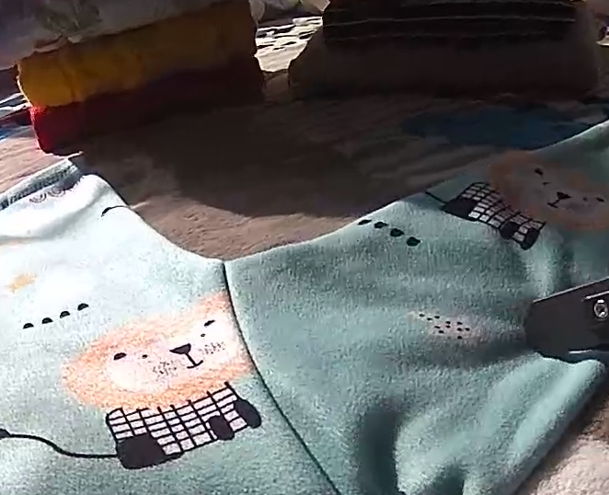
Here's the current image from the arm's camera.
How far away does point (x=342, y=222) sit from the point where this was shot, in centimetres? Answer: approx. 29.5cm
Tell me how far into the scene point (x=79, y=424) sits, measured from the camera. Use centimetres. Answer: approx. 18.2cm
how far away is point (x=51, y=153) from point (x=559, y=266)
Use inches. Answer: approx. 16.8in
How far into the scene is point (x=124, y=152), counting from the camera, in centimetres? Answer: approx. 48.0cm
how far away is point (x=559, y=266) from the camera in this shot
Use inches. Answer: approx. 8.7in
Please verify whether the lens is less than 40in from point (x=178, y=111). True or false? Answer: true
